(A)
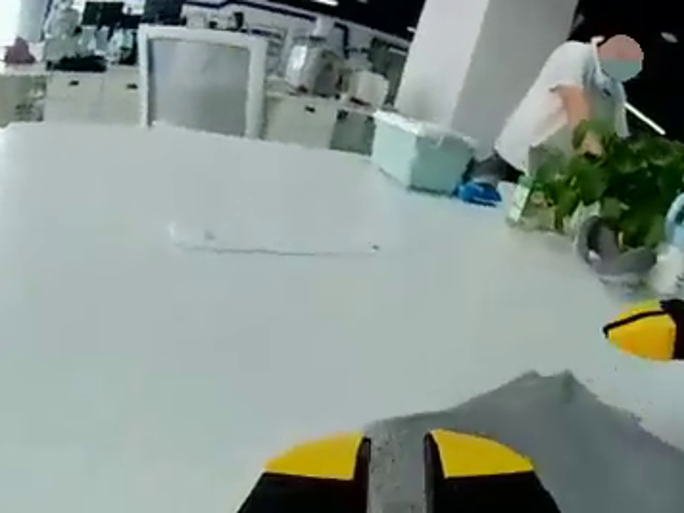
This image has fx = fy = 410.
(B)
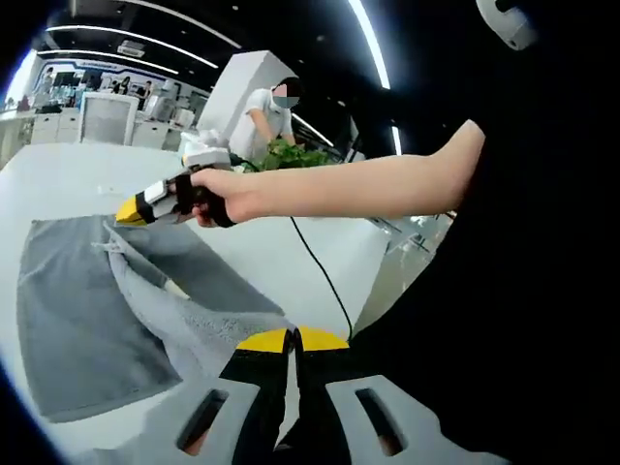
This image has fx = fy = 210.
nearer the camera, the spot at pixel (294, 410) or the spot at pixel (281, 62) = the spot at pixel (294, 410)
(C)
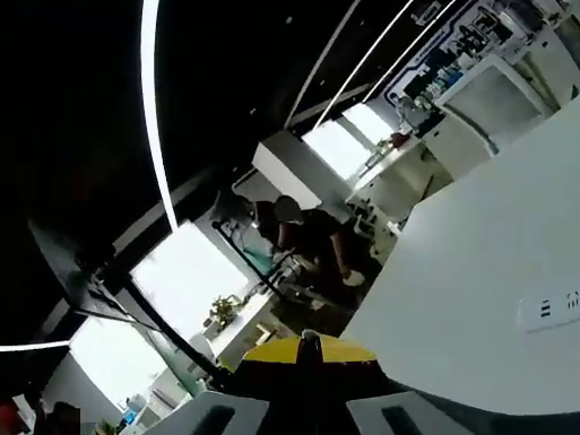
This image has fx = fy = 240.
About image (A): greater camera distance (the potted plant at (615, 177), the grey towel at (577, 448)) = the potted plant
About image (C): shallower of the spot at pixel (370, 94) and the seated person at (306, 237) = the seated person at (306, 237)
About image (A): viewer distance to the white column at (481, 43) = 2.822 m
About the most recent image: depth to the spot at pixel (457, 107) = 0.739 m
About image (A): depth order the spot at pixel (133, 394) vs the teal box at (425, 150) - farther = the teal box at (425, 150)
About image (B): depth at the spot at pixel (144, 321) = 0.159 m
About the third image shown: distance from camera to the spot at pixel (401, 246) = 0.691 m
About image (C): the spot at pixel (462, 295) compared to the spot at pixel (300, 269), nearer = the spot at pixel (462, 295)
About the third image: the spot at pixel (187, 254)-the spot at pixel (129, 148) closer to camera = the spot at pixel (129, 148)
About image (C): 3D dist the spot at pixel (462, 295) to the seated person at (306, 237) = 1.785 m
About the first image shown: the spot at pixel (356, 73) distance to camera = 3.284 m
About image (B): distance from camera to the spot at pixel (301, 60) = 2.569 m
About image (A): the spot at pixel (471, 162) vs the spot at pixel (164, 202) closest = the spot at pixel (164, 202)
